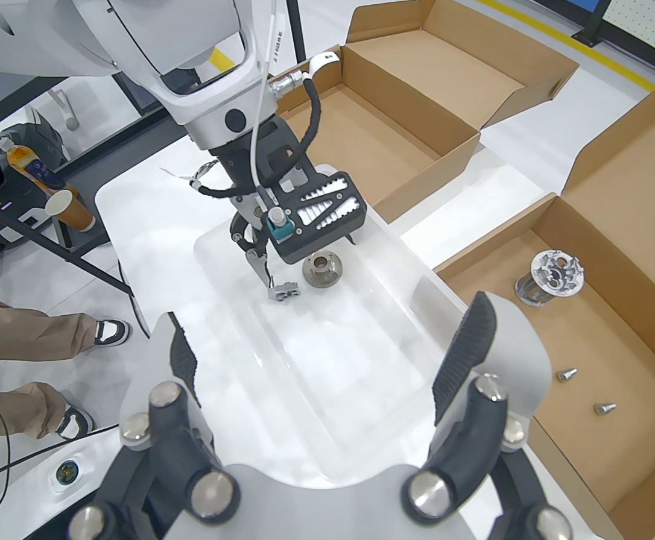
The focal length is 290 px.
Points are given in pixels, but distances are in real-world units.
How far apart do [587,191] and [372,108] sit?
0.367 meters

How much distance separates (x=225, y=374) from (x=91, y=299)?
1.255m

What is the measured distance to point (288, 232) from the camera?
19.0 centimetres

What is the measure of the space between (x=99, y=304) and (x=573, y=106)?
222.9 cm

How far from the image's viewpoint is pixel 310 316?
0.381 metres

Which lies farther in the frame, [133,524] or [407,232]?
[407,232]

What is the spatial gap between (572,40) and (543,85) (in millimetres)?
1538

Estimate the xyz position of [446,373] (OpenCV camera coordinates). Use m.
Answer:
(0.039, 0.035, 0.093)

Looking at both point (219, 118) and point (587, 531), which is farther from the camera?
point (587, 531)

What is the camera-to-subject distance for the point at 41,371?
112.8 cm

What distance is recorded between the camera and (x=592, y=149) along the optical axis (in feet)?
0.987

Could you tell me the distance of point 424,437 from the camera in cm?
30.9

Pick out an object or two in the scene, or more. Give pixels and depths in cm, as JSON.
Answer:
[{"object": "round flanged hub", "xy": [322, 269], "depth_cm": 38.6}, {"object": "small bracket", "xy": [284, 291], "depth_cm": 38.0}]

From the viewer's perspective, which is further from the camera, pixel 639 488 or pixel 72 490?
pixel 72 490

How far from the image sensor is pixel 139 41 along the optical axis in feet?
0.572

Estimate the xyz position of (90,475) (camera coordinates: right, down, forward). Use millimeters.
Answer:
(-493, 427, 565)

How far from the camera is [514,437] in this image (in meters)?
0.071

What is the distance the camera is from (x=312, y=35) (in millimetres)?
1493
